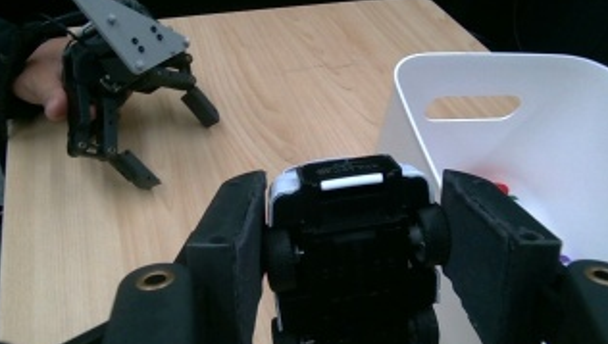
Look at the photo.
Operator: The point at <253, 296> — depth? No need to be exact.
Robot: 8 cm.
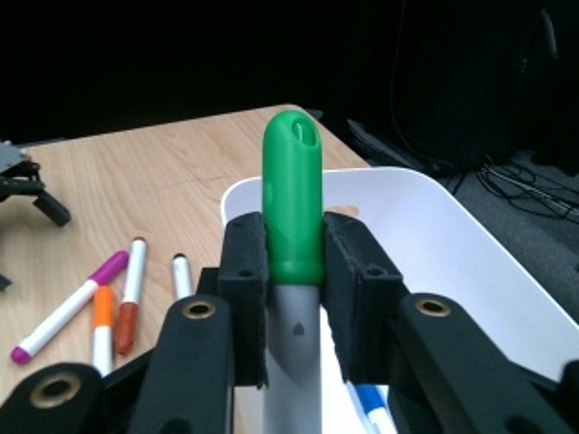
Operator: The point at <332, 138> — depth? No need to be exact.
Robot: 64 cm.
